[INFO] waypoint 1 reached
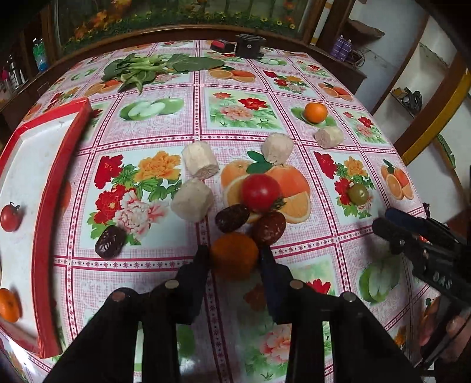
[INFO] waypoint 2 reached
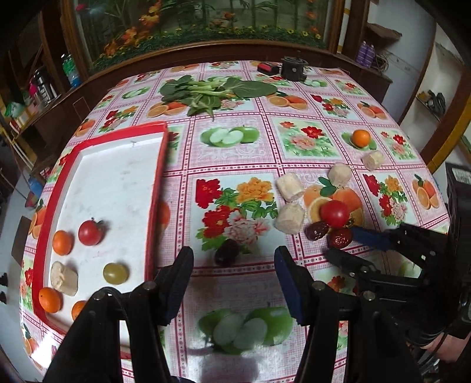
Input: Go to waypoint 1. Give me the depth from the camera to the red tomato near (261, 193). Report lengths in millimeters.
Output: 128 mm
